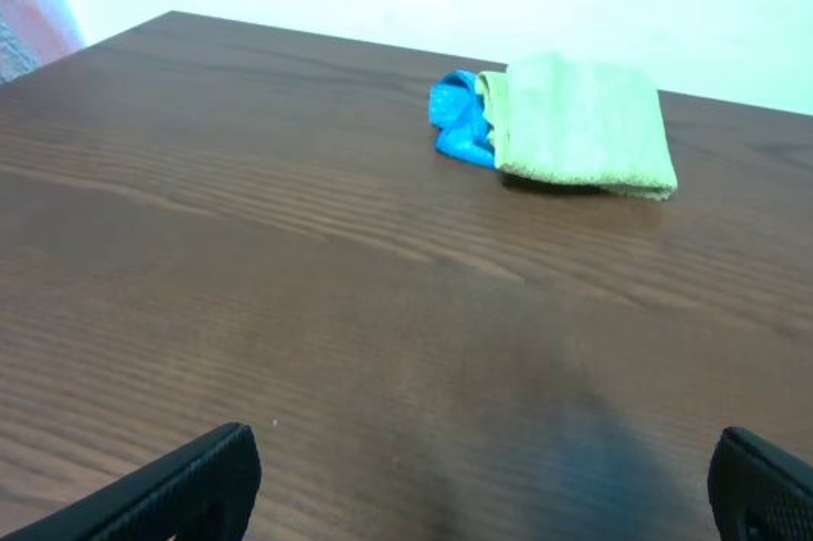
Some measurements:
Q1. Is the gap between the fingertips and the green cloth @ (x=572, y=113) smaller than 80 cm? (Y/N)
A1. Y

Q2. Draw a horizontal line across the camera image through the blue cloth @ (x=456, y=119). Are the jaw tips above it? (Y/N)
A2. N

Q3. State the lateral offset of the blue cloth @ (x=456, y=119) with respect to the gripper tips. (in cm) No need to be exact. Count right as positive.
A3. -2

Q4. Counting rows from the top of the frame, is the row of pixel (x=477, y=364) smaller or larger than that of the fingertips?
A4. smaller

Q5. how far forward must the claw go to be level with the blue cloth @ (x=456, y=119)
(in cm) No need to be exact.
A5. 37

